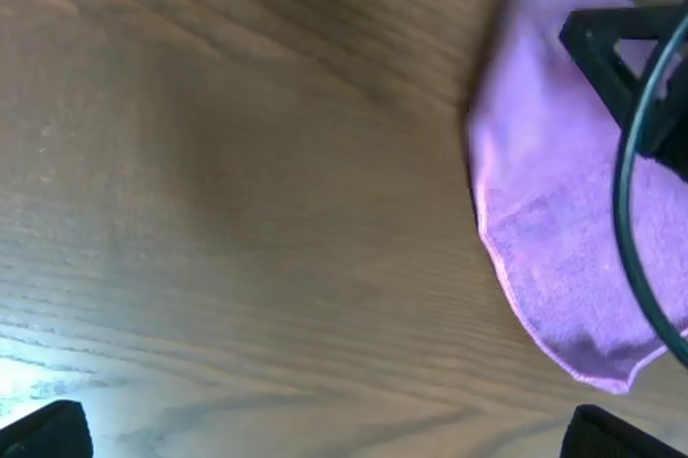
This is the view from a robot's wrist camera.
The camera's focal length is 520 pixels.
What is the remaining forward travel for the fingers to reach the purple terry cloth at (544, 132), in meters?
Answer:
0.274 m
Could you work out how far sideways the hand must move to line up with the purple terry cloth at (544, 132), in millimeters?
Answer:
150 mm to the right
